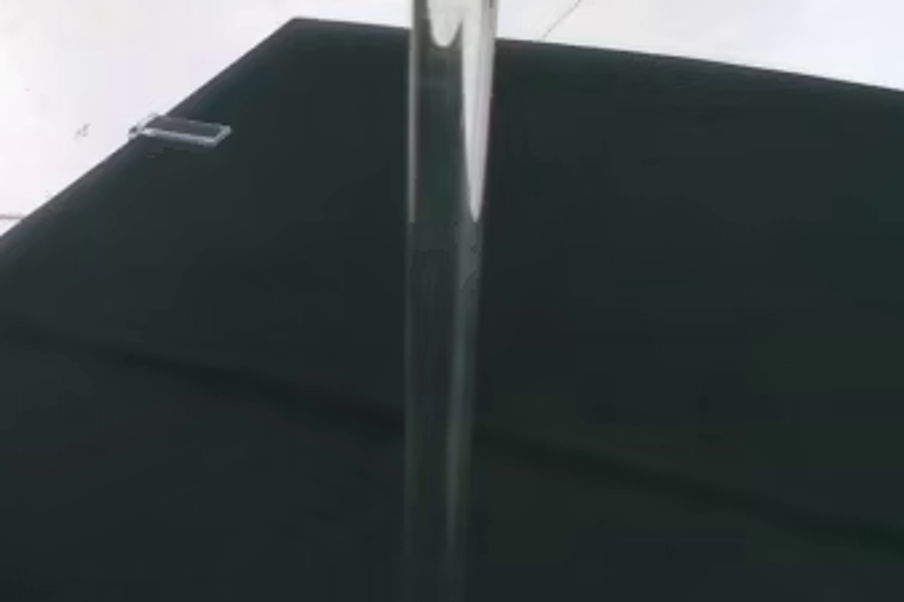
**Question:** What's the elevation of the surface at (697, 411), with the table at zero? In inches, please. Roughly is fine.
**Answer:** 0

